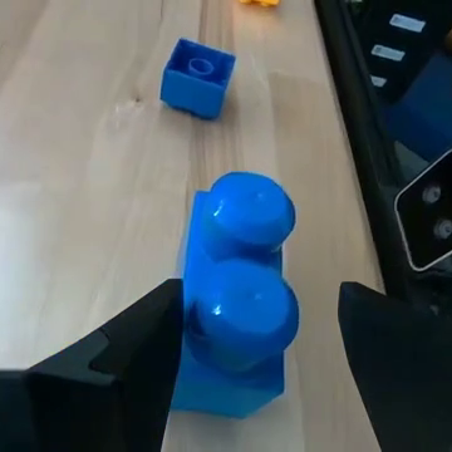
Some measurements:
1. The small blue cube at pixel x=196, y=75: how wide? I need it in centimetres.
3.3 centimetres
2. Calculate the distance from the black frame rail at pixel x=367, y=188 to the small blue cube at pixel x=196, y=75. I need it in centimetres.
10.9 centimetres
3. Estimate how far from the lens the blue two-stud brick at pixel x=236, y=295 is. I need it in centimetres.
9.9 centimetres
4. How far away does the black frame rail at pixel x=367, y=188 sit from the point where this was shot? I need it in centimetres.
22.2 centimetres
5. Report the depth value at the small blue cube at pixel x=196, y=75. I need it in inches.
8.1 inches
